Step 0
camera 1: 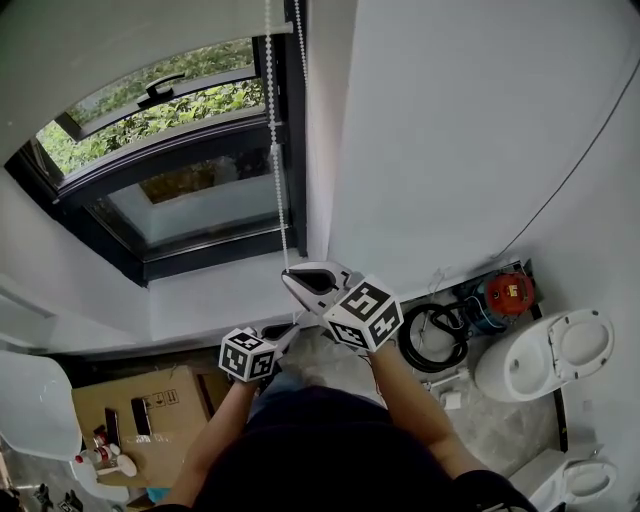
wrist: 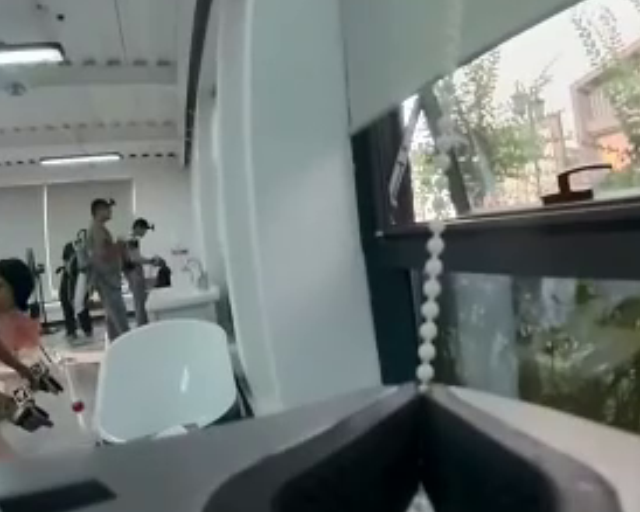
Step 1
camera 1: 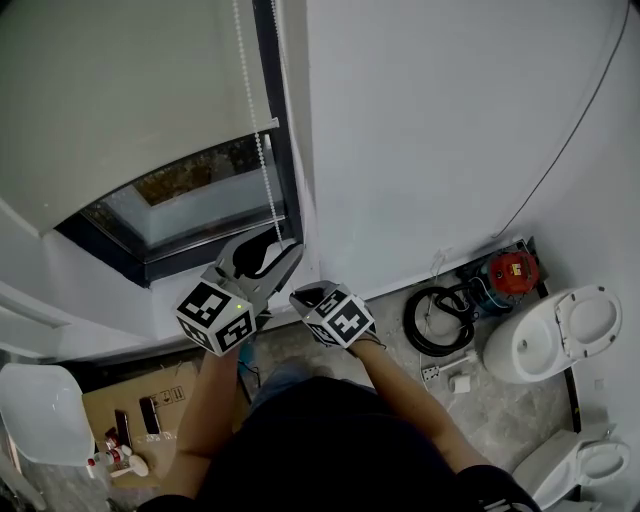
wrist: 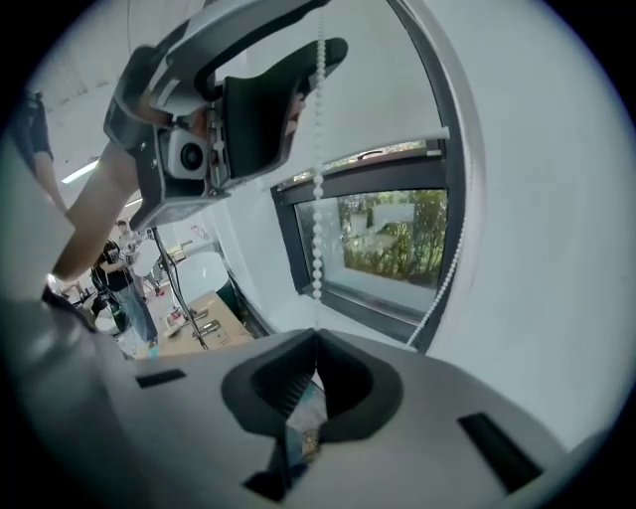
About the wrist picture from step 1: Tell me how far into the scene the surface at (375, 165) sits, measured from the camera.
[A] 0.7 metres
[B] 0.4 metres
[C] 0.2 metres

[B]

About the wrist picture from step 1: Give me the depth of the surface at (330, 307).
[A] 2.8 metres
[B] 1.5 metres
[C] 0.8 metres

[C]

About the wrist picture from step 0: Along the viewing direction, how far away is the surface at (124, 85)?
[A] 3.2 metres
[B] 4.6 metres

[A]

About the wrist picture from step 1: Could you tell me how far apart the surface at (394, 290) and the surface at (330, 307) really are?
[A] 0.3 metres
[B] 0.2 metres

[A]

